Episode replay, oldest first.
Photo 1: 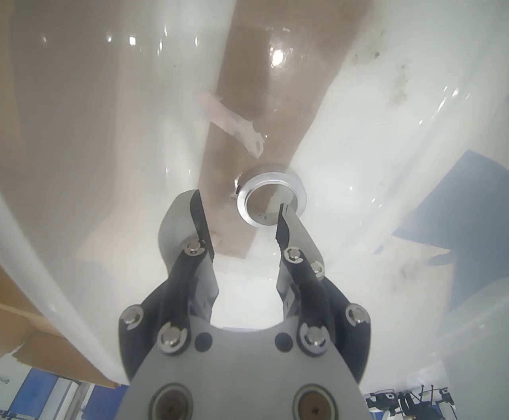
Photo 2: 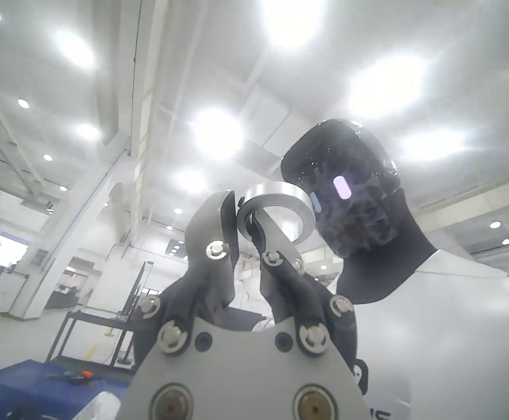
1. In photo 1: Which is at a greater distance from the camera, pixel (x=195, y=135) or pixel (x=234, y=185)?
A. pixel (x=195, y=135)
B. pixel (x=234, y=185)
B.
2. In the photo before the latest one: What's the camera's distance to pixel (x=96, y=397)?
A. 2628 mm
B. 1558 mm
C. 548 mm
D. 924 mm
D.
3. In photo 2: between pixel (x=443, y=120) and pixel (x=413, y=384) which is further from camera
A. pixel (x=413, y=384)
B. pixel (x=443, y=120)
B.
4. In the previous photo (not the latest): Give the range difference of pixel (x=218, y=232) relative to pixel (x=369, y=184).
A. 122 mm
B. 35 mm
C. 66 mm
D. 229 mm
B.
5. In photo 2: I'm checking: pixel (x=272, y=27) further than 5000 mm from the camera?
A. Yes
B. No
B.
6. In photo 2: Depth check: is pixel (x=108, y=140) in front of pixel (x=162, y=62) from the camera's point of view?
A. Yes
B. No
B.
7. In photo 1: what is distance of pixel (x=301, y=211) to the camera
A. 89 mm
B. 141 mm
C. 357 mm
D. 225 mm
B.
